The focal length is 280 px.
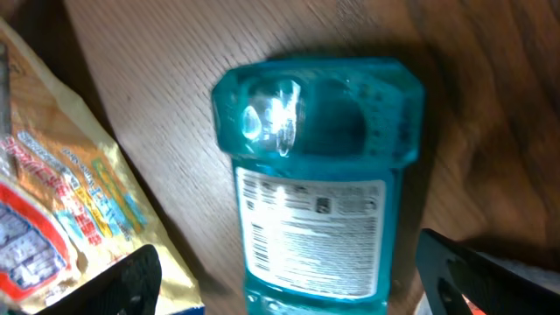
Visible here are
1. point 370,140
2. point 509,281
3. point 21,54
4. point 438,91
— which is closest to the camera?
point 509,281

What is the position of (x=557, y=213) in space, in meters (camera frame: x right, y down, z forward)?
(0.114, 0.024, 0.115)

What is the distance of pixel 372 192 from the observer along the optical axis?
9.7cm

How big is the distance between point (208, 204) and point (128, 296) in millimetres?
110

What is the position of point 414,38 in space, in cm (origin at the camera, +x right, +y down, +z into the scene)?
(5.3, -4.5, 10.8)

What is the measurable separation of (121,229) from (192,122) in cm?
8.6

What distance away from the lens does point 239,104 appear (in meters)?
0.097

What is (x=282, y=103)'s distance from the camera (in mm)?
92

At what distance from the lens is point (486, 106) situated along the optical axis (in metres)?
0.109

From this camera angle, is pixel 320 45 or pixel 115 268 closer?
pixel 115 268

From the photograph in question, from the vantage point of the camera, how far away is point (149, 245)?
8.5 cm

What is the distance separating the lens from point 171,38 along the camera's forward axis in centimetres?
13.9

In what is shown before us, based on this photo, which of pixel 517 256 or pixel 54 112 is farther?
pixel 54 112

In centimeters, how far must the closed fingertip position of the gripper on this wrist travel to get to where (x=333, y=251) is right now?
2.5

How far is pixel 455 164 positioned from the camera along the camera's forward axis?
0.120 metres

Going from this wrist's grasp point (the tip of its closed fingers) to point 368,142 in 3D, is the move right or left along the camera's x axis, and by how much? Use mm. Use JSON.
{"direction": "right", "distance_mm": 29}

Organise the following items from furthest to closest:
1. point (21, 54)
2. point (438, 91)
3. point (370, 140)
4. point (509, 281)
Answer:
point (21, 54) > point (438, 91) > point (370, 140) > point (509, 281)

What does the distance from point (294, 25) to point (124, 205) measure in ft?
0.480

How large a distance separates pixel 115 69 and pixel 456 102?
16.9cm

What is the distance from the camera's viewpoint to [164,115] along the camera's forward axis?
158 millimetres

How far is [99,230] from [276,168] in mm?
140

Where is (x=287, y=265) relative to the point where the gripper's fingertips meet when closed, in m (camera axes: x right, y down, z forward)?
(0.004, 0.010, 0.021)

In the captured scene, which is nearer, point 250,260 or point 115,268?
point 115,268

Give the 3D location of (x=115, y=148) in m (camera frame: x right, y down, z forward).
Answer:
(-0.101, -0.005, 0.176)

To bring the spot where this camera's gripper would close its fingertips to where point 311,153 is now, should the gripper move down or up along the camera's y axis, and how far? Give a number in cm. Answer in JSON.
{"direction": "up", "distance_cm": 3.6}

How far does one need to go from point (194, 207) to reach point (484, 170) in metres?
0.153

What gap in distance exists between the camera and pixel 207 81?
0.143 metres
